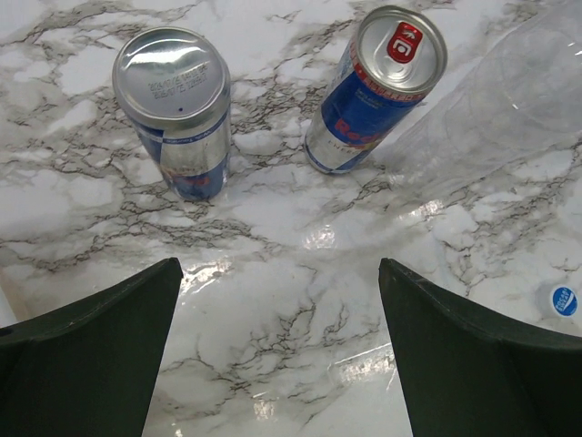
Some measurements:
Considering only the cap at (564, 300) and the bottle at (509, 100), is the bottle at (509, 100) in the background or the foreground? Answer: the foreground
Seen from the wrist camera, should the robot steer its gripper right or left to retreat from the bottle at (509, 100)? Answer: left
